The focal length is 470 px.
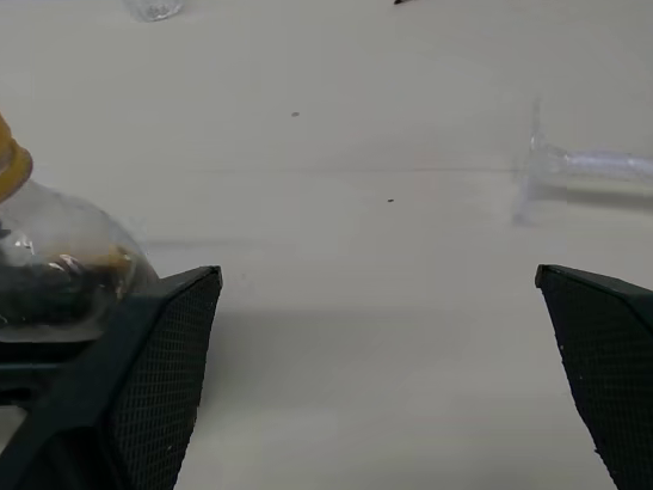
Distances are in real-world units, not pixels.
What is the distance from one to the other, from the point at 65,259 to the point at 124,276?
0.063 feet

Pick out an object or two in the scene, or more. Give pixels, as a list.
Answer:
- clear wine glass (624,170)

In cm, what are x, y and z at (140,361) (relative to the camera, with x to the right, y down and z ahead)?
(-2.5, 1.6, 6.4)

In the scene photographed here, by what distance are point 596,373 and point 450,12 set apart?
0.492 m

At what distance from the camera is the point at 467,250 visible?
0.271 m

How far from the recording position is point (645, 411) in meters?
0.070

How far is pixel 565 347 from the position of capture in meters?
0.093

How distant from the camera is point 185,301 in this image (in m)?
0.082

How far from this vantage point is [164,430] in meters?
0.072

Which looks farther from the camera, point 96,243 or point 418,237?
point 418,237

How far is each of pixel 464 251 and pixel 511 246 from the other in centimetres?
2.6

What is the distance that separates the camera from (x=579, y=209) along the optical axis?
0.282 meters

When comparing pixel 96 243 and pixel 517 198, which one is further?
pixel 517 198

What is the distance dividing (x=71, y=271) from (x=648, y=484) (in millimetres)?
151

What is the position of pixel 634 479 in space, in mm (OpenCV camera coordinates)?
(47, 36, 72)

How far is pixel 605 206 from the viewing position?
28.2cm

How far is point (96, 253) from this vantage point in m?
0.153
